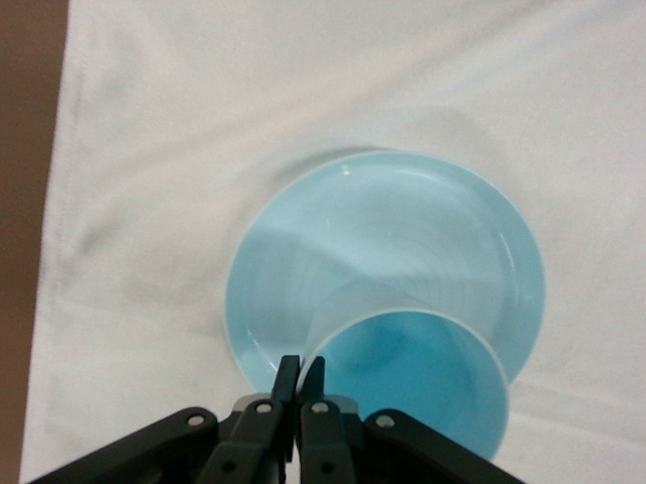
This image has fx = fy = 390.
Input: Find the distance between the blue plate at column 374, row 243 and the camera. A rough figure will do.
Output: The depth of the blue plate at column 374, row 243 is 23 cm.
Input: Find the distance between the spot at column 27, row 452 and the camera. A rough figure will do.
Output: The depth of the spot at column 27, row 452 is 27 cm.
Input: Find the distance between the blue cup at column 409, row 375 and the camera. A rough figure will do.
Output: The depth of the blue cup at column 409, row 375 is 20 cm.
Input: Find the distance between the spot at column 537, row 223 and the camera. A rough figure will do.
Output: The depth of the spot at column 537, row 223 is 23 cm.
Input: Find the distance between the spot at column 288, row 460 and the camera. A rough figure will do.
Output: The depth of the spot at column 288, row 460 is 13 cm.
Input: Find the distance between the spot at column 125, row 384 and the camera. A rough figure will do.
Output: The depth of the spot at column 125, row 384 is 26 cm.
